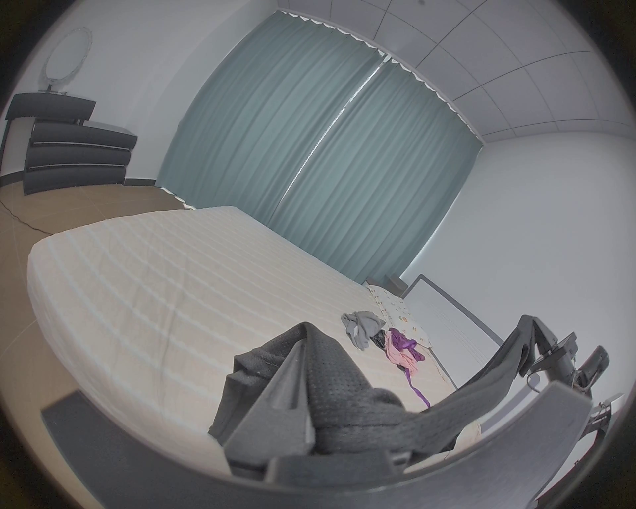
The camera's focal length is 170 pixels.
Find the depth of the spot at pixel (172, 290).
About 39.4 centimetres.
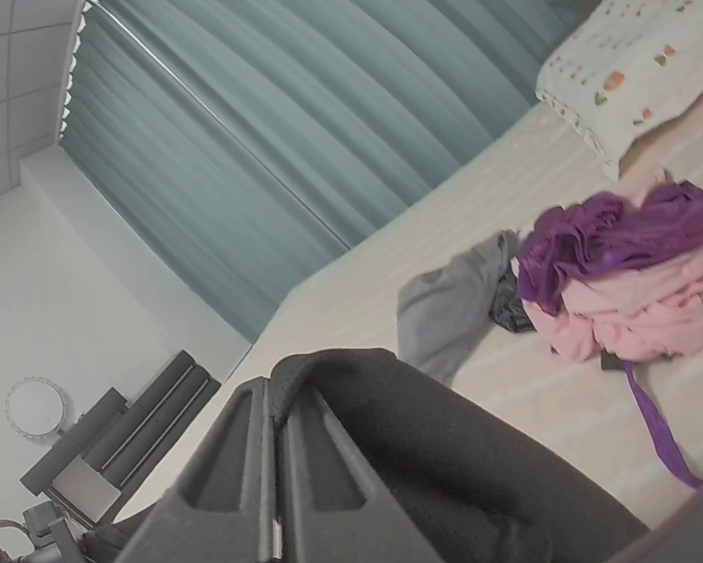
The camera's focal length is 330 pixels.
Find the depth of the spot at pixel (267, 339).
About 149.1 centimetres.
